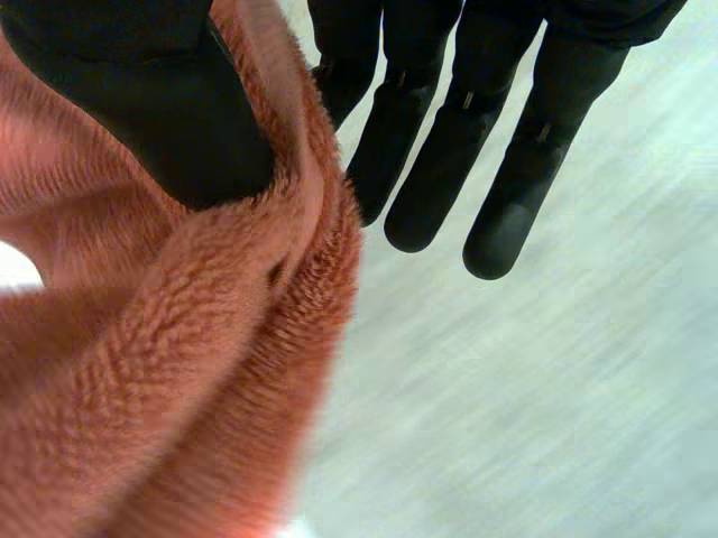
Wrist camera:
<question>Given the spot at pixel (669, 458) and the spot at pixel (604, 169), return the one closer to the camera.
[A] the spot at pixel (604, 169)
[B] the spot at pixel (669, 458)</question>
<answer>[B] the spot at pixel (669, 458)</answer>
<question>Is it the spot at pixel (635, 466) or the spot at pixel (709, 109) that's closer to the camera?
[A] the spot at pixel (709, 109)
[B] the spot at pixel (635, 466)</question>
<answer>[B] the spot at pixel (635, 466)</answer>
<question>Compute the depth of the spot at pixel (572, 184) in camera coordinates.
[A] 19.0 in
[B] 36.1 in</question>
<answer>[A] 19.0 in</answer>
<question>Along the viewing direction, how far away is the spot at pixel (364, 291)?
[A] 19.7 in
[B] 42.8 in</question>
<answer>[A] 19.7 in</answer>
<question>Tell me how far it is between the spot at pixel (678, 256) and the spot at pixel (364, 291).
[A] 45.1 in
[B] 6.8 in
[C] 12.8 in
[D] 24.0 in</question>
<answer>[C] 12.8 in</answer>
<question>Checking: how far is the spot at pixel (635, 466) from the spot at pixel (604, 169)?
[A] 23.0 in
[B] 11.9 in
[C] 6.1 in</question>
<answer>[B] 11.9 in</answer>
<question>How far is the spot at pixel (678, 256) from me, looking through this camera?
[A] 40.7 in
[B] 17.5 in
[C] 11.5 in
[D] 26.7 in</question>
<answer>[B] 17.5 in</answer>
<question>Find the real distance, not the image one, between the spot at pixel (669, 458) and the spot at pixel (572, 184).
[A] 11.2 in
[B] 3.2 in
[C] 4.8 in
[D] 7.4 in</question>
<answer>[A] 11.2 in</answer>
